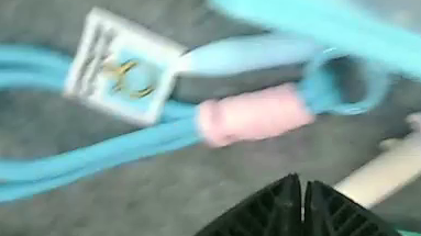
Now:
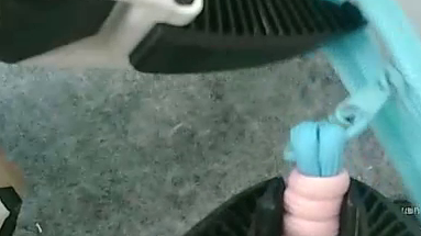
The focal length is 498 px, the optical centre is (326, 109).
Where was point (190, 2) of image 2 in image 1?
moved
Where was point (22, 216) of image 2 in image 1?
out of view
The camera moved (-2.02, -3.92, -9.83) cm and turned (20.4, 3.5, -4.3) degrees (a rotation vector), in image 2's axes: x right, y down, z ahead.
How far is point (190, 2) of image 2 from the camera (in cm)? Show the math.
Same point in image 1: it moved, so can't triangulate
Depth by eye ≈ 11.4 cm
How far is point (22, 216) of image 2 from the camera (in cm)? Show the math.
Same point in image 1: out of view, so can't triangulate
Depth by eye ≈ 24.1 cm
